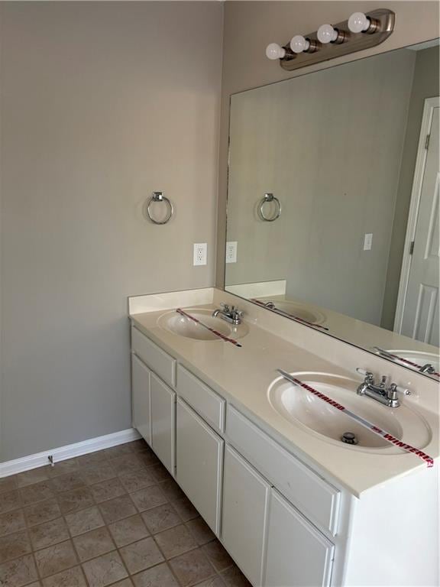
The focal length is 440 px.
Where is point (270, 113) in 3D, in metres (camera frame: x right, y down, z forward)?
(0.25, -0.89, 2.16)

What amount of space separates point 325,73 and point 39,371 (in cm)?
190

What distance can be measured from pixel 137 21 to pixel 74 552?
2377 mm

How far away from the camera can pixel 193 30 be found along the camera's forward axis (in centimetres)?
219

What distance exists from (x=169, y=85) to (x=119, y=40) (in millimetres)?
303

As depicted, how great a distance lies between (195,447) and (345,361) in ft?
2.37

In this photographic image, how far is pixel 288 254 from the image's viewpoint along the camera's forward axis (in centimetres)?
220

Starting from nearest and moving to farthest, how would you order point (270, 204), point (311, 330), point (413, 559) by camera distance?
1. point (413, 559)
2. point (311, 330)
3. point (270, 204)

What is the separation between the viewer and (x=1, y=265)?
1.98 meters

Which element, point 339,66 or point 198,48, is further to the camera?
point 198,48

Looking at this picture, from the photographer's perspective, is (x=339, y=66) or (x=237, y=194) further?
(x=237, y=194)

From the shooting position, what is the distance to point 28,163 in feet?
6.37

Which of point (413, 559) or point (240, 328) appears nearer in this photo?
point (413, 559)

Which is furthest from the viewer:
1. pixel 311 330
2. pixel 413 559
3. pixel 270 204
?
pixel 270 204

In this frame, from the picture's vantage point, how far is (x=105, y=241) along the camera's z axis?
2.20 m

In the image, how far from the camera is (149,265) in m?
2.35

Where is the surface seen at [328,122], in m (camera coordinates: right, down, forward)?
(0.47, -0.74, 1.88)

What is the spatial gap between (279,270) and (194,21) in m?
1.32

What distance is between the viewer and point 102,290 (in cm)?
225

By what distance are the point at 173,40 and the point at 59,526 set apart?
92.7 inches

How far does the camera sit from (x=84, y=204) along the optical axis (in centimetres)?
210

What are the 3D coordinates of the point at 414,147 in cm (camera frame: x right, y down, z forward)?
(66, -50, 149)

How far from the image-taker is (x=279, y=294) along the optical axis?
7.18ft
